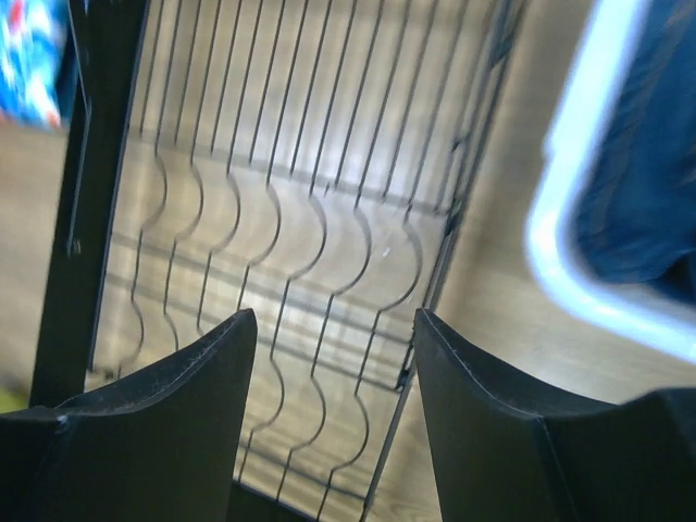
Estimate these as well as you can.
Q: Side of the blue floral cloth at pixel (x=35, y=26) with respect to the end effector: left or right? Tell me briefly.
A: Pretty sure it's left.
Q: Does the TCP fall short of the blue floral cloth at pixel (x=35, y=26) after 20cm along its heading?
A: yes
